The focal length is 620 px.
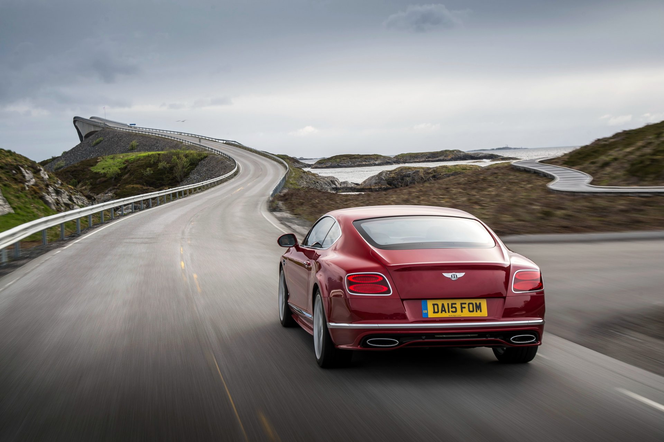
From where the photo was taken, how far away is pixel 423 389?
4.89 m

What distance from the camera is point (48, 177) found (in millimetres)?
34000

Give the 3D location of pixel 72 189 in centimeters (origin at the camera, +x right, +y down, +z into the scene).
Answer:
(-1543, -188, 3672)

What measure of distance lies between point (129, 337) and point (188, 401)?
2.54 meters

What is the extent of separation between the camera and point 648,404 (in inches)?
176

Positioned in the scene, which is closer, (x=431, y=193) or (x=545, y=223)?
(x=545, y=223)

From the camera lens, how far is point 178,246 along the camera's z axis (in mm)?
16906

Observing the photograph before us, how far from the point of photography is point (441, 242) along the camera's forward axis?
5.55m

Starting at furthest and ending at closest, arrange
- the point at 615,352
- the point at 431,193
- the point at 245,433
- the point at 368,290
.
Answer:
1. the point at 431,193
2. the point at 615,352
3. the point at 368,290
4. the point at 245,433

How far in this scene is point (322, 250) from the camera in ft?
20.4

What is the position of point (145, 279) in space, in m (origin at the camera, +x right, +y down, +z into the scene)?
(-3.40, 1.07, 11.23)

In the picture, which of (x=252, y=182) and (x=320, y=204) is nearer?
(x=320, y=204)

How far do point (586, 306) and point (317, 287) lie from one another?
417cm

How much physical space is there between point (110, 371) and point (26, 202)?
25.6 metres

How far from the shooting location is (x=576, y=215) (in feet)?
66.4

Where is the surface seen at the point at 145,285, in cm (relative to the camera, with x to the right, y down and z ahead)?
(-320, 111, 1059)

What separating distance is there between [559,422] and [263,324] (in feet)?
13.5

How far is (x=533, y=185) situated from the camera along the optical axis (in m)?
34.6

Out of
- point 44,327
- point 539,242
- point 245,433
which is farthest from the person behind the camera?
point 539,242

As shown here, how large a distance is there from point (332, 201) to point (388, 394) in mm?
29513

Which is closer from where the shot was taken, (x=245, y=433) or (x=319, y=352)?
(x=245, y=433)

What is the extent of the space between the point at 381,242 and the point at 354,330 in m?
0.92

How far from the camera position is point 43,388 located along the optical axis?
5.09 m
